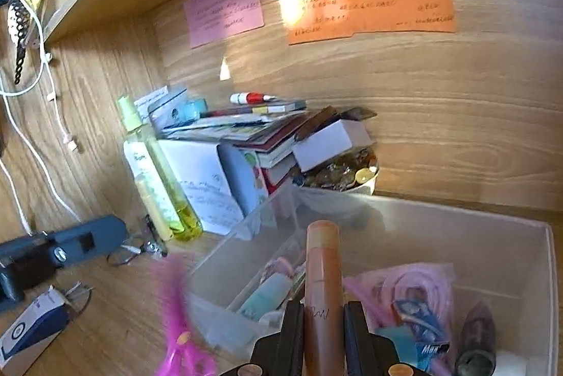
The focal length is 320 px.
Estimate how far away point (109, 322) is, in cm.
30.7
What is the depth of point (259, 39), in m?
0.366
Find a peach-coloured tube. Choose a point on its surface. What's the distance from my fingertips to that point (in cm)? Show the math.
Where the fingertips would meet: at (322, 321), depth ≈ 12.9 cm
Peach-coloured tube: at (324, 355), depth ≈ 10.6 cm
Forward = object depth - fingertip depth = 10.6 - 12.9 = -2.3 cm
Right of the fingertips ≈ 0.1 cm
Down from the fingertips ≈ 0.6 cm
Straight-line distance = √(forward² + right² + down²) = √((-2.3)² + 0.1² + 0.6²) = 2.4 cm
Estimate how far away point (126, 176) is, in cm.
43.9
